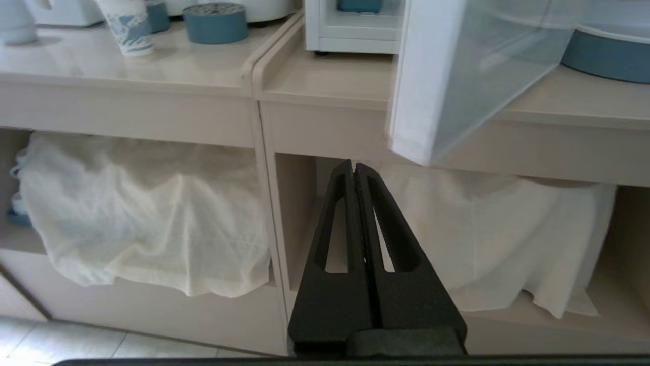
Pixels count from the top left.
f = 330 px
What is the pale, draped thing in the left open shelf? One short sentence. It is a wrinkled, cream-coloured cloth.
The surface at x=34, y=342 is further than the bench seen at x=152, y=65 by how much in cm? Tell me briefly. 54.1 centimetres.
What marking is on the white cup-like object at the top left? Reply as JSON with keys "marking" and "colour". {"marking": "printed decorative design", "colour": "blue"}
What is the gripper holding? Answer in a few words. Nothing; its jaws are closed.
